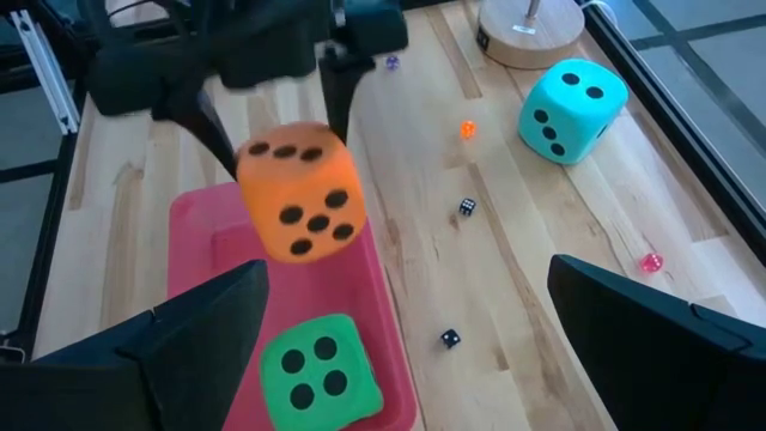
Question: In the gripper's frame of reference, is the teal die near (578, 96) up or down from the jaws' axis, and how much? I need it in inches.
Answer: 1.2 in up.

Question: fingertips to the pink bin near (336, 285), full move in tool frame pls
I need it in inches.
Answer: 2.2 in left, then 6.0 in down, then 9.9 in forward.

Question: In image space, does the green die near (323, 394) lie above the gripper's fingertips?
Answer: No.

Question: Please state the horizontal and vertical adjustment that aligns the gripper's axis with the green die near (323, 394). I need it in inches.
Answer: 2.0 in left, then 6.4 in down.

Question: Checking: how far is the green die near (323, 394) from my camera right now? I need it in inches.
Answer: ~10.9 in.

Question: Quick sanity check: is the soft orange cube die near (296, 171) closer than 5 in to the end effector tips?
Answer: No.

